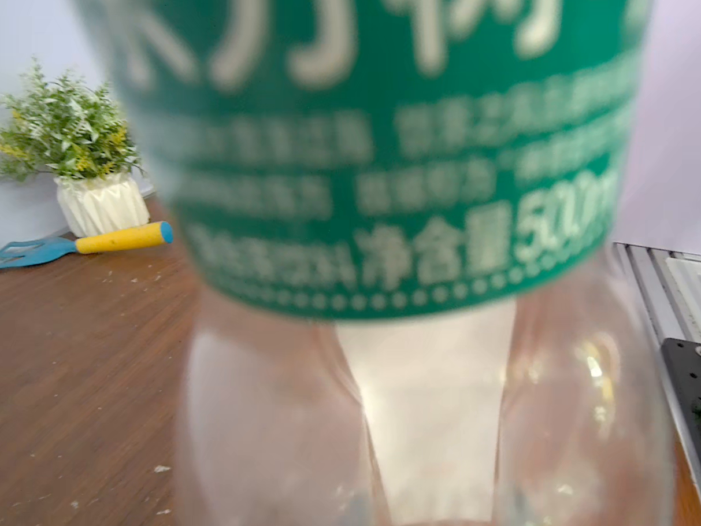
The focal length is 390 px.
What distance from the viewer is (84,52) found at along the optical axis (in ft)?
2.013

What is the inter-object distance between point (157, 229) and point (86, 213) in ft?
0.308

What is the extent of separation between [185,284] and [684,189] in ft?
1.994

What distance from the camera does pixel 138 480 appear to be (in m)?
0.273

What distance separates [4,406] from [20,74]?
40.0 cm

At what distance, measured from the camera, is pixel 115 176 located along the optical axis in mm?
564

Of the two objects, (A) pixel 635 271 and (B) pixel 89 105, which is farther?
(B) pixel 89 105

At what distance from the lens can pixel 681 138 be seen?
409 mm

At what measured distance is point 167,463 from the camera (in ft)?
0.920

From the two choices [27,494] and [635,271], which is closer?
[27,494]

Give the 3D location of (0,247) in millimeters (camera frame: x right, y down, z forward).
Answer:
(-411, -17, 560)

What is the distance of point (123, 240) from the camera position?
534 mm

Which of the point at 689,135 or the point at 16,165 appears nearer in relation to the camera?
the point at 689,135

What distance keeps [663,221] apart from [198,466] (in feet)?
1.870

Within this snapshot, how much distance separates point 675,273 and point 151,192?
73.1cm

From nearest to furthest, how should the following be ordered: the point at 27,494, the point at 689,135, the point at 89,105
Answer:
the point at 27,494 < the point at 689,135 < the point at 89,105

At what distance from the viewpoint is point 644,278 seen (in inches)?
16.41

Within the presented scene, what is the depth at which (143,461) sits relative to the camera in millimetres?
284

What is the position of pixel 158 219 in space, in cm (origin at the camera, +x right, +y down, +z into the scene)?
(-25.5, -5.3, 59.9)

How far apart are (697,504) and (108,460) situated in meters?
0.394

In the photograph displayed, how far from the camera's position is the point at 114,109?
0.550 metres

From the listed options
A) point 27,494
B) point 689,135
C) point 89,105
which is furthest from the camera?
point 89,105

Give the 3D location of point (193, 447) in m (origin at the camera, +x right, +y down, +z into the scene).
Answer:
(-0.092, 0.104, 0.253)
